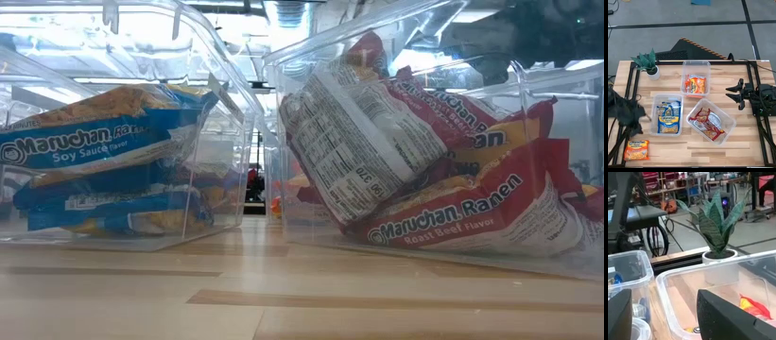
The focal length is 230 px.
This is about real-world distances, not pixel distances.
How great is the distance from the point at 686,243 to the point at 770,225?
1565mm

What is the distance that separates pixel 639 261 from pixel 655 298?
13.3 cm

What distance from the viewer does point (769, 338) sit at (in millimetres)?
66

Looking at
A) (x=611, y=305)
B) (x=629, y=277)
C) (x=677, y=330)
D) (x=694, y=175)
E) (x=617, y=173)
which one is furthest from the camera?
(x=694, y=175)

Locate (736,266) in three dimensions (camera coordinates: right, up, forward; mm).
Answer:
(74, -19, 417)

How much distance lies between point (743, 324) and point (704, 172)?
5.683 m

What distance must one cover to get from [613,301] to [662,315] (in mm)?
449

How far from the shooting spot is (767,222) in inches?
176.26

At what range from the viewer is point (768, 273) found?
434 mm

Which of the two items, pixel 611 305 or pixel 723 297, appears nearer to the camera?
pixel 611 305

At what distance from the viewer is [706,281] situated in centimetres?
40.9

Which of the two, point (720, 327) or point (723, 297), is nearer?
point (720, 327)

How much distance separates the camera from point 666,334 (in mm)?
454

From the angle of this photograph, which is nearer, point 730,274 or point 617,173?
point 730,274

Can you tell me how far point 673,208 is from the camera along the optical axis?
5514 millimetres

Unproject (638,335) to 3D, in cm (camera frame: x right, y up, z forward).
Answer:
(-6.0, -8.9, 24.5)

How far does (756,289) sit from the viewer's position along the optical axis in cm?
44.1

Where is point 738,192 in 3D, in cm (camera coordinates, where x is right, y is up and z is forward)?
(95.4, 135.3, 516.4)

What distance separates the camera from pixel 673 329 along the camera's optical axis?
23.9 cm

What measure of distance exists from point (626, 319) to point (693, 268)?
0.313m

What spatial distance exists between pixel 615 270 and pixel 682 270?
0.202m

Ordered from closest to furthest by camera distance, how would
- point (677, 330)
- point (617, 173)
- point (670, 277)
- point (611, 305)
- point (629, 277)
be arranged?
1. point (611, 305)
2. point (677, 330)
3. point (670, 277)
4. point (629, 277)
5. point (617, 173)

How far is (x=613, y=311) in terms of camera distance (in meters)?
0.075
